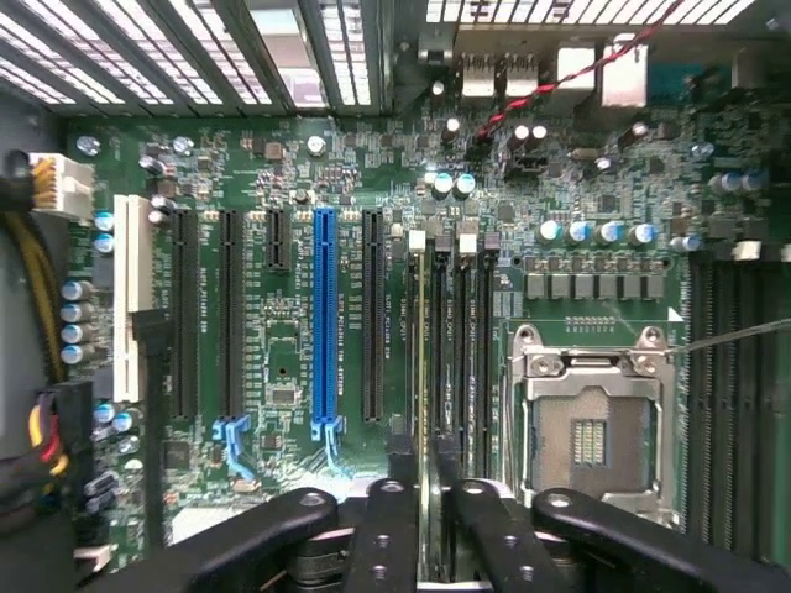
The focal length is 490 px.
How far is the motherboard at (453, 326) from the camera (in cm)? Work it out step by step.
Physical span: about 27.3 cm
Endpoints: (66, 343), (695, 316)
Span in pixels = sqrt((695 - 66)^2 + (343 - 316)^2) = 630 px
Distance from the camera = focal length * physical span / span in pixels = 490 * 27.3 / 630 = 21.2 cm
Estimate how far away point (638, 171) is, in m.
0.214
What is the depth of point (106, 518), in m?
0.214
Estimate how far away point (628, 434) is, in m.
0.212
